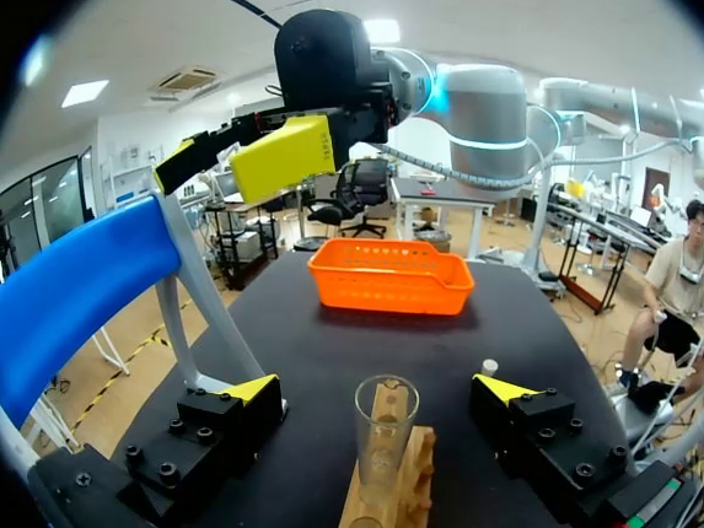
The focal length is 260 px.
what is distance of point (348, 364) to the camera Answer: That's 353 millimeters.
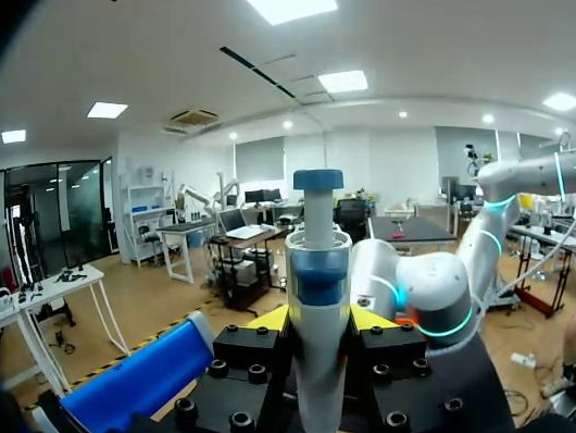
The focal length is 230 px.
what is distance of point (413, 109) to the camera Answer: That's 3325 millimeters.
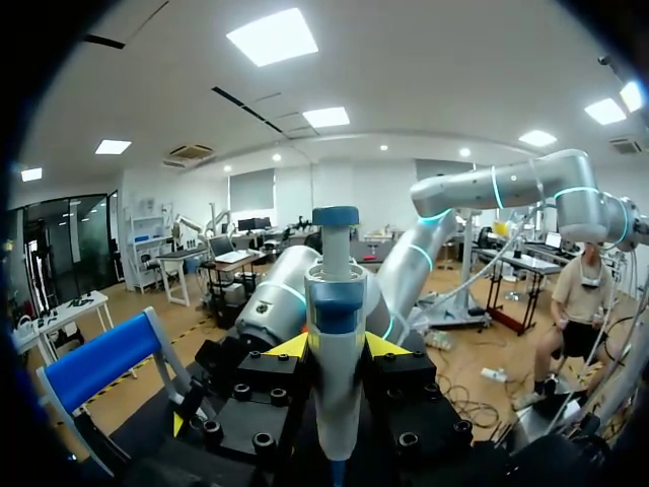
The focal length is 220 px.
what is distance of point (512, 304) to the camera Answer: That's 2134 millimeters.
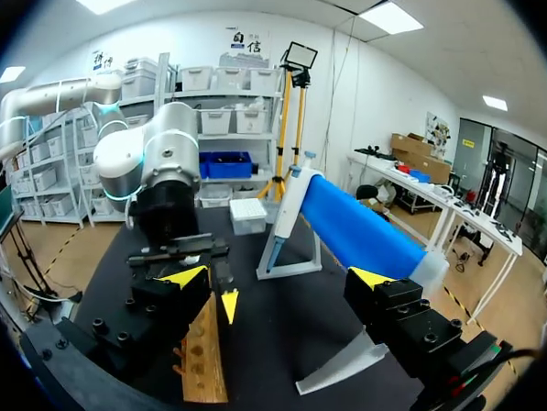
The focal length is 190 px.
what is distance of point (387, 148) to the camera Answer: That's 2790 millimeters.
